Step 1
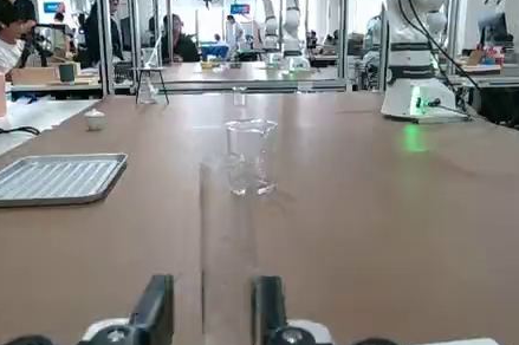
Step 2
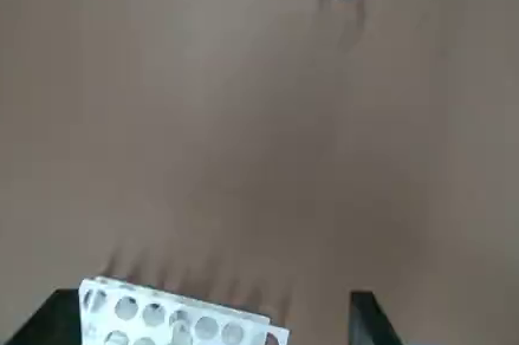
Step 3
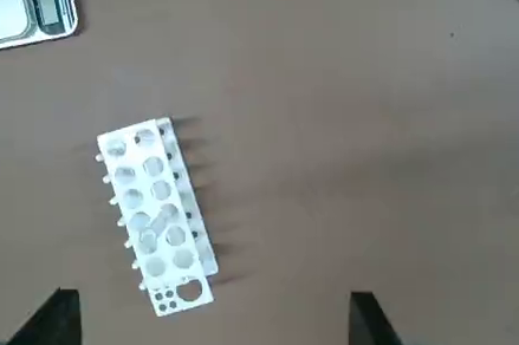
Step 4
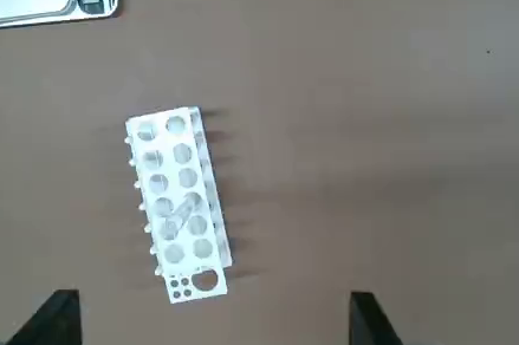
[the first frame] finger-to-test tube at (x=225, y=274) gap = 3.1cm
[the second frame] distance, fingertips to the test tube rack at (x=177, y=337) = 35.0cm
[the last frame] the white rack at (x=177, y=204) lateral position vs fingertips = 7.2cm left
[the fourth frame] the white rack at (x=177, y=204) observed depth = 53.0cm
